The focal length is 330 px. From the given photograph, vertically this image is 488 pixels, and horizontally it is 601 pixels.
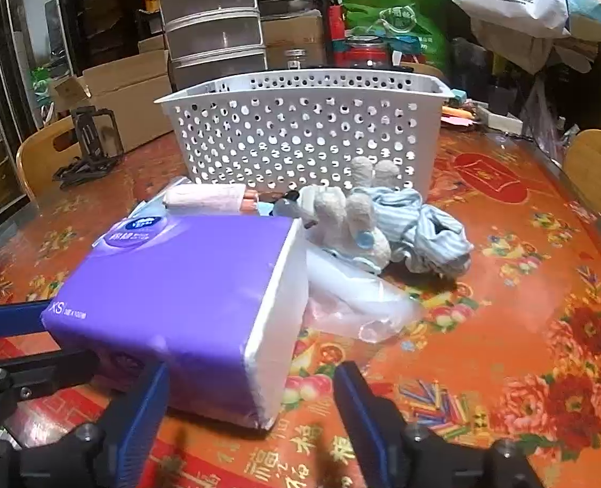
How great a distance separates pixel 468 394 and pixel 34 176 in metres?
0.833

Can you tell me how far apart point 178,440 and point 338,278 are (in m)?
0.139

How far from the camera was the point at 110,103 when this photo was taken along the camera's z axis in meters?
0.523

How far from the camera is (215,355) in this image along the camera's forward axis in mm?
107

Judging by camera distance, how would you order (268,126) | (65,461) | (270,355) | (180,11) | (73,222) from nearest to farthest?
(65,461) → (270,355) → (268,126) → (73,222) → (180,11)

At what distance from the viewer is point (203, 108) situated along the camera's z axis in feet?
0.981

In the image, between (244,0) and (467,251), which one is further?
(244,0)

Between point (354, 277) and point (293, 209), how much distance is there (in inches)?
3.33

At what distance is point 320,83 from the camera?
1.460 ft

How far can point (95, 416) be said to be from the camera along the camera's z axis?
0.152 m

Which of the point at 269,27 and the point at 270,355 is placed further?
the point at 269,27

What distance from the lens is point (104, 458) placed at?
5.6cm

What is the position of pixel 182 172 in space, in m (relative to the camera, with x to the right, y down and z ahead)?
(-0.171, -0.110, 0.457)

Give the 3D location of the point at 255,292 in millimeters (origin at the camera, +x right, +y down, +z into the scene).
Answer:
(-18, 19, 129)

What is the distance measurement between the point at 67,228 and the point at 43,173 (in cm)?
39.3

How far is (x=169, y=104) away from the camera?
307 millimetres

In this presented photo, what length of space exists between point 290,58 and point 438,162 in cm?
45.6

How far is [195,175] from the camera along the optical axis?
365 mm

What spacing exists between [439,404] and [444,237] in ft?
0.359

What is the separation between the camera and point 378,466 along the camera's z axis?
6.7 centimetres

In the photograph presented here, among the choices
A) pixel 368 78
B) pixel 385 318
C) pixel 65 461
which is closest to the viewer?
pixel 65 461

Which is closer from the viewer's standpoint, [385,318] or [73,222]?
[385,318]

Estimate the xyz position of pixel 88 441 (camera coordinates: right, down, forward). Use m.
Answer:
(-0.052, 0.049, 0.058)
